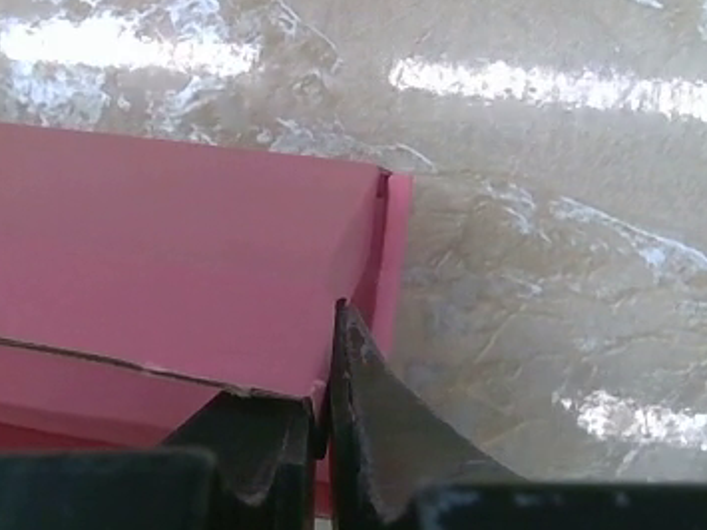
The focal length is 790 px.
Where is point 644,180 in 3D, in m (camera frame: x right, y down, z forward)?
(0.074, -0.022, 0.200)

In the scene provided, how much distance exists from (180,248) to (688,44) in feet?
0.478

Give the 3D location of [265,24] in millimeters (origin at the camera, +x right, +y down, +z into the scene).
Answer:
(-24, -65, 208)

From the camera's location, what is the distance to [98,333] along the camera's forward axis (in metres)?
0.102

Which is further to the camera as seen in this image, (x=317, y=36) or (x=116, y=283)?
(x=317, y=36)

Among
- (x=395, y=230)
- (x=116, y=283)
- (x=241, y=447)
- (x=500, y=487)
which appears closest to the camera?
(x=500, y=487)

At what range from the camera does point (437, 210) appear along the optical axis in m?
0.207

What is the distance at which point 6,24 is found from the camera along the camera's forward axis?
0.713 feet

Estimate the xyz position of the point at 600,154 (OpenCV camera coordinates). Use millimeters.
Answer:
(63, -28, 201)

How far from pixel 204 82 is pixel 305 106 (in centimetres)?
2.9

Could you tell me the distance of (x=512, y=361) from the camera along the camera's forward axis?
0.209 meters

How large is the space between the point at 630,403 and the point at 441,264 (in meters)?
0.060

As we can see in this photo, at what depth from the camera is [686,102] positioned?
0.197 metres

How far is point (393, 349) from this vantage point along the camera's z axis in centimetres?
21.2

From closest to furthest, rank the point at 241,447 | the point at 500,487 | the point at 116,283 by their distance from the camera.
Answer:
the point at 500,487, the point at 241,447, the point at 116,283

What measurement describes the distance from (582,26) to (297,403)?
14.3 cm

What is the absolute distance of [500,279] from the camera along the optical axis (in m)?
0.207

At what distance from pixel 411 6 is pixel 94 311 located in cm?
13.4

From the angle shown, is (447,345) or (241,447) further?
(447,345)

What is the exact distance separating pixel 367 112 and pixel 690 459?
0.401 ft

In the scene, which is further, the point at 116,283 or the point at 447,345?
the point at 447,345

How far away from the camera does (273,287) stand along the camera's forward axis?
10.8 centimetres

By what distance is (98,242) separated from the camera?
0.113 m
